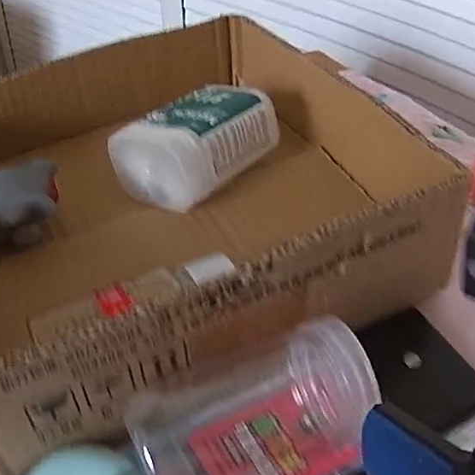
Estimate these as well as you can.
1. i need the depth for the cardboard box near x=348, y=188
(Unit: centimetres) Just the number.
36.5
2. Estimate the physical length of the white bottle near x=172, y=156 from the picture. (Unit: centimetres) Just the number.
10.0
3. What's the depth to the white bottle near x=172, y=156? (Unit: centimetres) Just the number.
33.7
